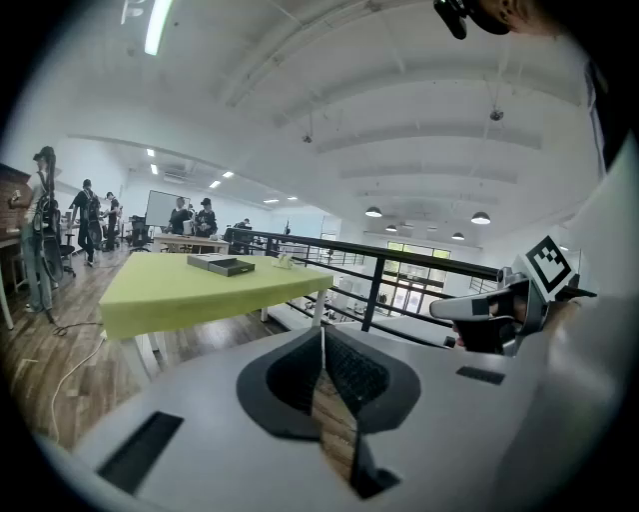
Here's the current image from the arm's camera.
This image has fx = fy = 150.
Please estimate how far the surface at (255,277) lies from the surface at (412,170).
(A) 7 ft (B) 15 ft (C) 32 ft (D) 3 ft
B
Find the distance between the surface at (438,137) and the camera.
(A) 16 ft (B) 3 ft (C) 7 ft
C
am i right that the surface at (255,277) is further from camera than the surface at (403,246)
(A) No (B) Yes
A
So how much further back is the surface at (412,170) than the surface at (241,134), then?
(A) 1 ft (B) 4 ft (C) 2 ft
B
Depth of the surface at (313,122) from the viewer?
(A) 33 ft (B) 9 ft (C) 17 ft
B
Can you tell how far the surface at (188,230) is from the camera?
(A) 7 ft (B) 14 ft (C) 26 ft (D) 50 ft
A
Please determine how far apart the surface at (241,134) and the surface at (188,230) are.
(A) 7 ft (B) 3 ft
A
